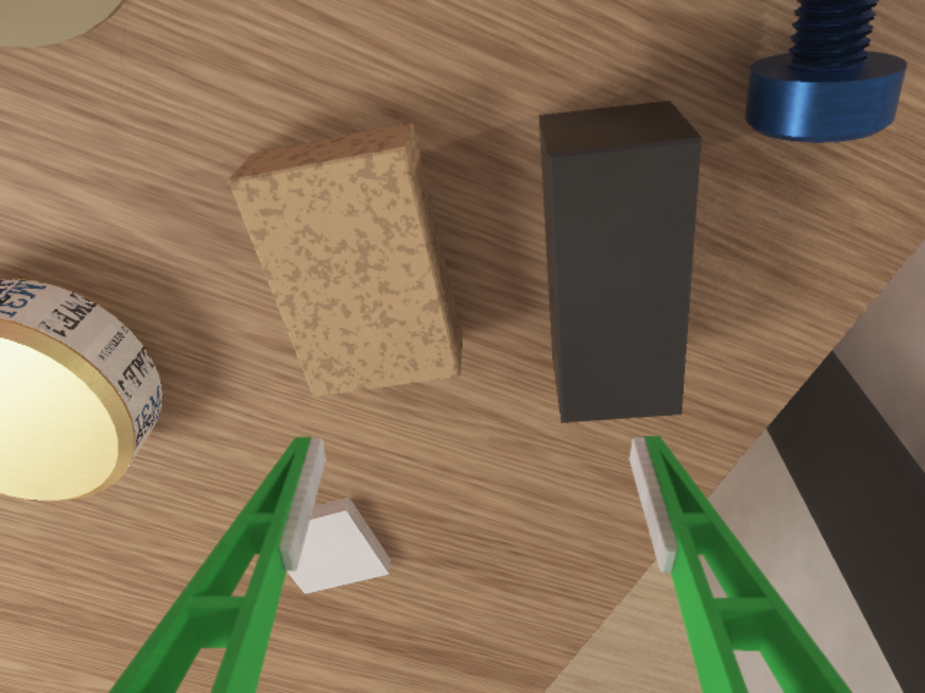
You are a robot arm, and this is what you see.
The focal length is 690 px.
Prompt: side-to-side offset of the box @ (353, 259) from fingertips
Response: Left by 0.038 m

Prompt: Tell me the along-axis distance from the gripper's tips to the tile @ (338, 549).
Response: ~0.107 m

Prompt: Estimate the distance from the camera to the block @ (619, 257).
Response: ~0.197 m

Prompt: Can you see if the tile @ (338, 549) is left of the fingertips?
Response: Yes

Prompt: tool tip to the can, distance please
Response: ~0.170 m

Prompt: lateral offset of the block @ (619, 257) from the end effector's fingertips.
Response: Right by 0.041 m

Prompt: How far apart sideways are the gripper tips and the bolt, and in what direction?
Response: Right by 0.089 m

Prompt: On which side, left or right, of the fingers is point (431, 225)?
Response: Left

